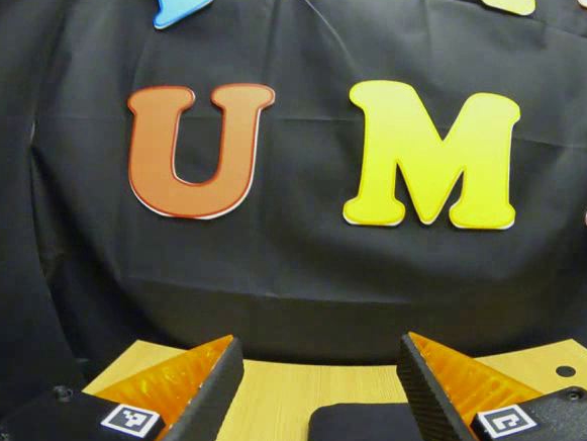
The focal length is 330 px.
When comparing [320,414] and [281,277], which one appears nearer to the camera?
[320,414]

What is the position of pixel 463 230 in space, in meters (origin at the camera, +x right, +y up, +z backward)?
(0.332, -0.024, -0.573)

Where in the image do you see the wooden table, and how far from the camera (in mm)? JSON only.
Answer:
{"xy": [265, 437], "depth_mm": 399}

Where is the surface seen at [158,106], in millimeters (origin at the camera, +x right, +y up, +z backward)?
(-292, 266, -603)

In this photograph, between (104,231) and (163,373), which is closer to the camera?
(163,373)

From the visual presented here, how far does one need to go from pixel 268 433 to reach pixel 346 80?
28.17 inches

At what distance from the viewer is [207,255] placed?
620 mm

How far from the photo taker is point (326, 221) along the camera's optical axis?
1.932 ft

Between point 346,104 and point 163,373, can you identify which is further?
point 346,104

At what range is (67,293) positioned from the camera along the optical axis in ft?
2.151

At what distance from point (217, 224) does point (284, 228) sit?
131 millimetres

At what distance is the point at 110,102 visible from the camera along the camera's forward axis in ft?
1.964

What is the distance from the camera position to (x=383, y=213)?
580 mm

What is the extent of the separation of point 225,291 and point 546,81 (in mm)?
888

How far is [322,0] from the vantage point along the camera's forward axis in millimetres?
532

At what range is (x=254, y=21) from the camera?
564mm

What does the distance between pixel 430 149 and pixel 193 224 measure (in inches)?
19.17

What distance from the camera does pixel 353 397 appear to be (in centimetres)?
51.3
